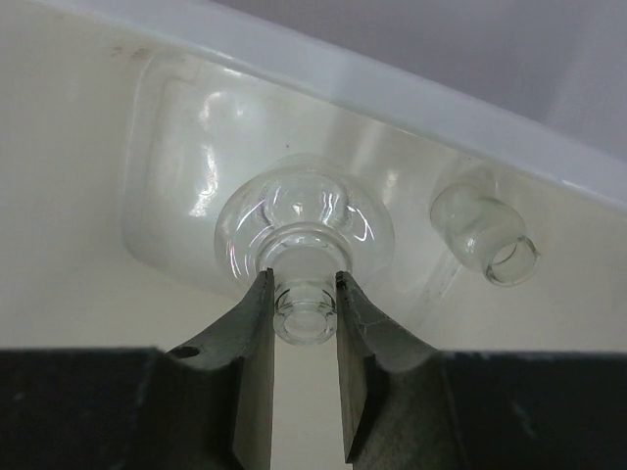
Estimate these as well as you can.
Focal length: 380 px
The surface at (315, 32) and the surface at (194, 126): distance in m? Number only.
0.110
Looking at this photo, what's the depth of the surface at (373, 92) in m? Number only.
0.104
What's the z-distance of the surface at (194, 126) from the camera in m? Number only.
0.286
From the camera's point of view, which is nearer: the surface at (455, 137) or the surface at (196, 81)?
surface at (455, 137)
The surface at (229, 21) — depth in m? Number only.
0.100
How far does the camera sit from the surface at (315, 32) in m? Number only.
0.254
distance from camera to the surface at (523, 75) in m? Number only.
0.255
